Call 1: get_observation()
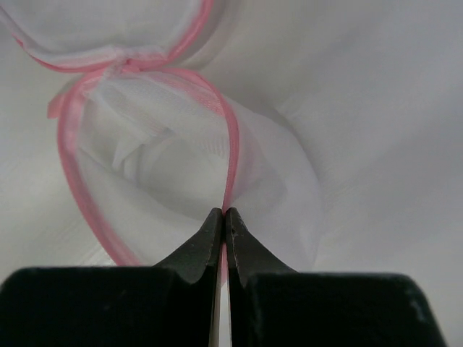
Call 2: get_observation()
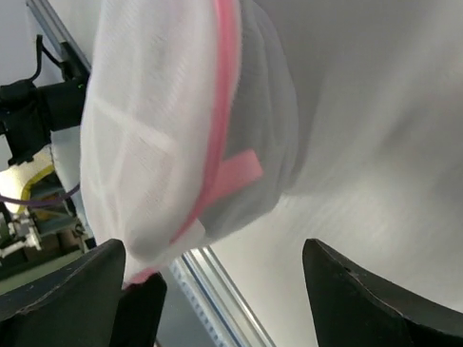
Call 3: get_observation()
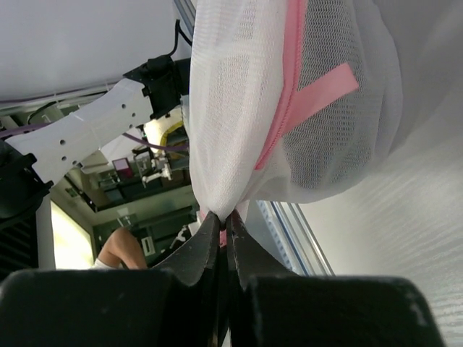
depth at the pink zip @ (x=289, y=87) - 95 mm
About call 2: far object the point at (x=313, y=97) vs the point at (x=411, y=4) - The point at (x=313, y=97)
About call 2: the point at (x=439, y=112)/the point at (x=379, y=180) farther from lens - The point at (x=379, y=180)
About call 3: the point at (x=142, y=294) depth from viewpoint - 32 mm
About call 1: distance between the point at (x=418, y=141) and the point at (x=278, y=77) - 123 mm
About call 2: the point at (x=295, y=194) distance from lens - 241 mm
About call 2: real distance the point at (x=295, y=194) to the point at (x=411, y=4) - 125 mm
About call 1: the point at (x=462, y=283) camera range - 282 mm
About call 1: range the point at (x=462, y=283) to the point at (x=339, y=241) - 139 mm
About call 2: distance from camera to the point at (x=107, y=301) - 119 mm
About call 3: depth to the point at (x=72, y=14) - 638 mm
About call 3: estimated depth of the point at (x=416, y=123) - 161 mm
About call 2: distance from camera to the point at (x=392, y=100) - 166 mm
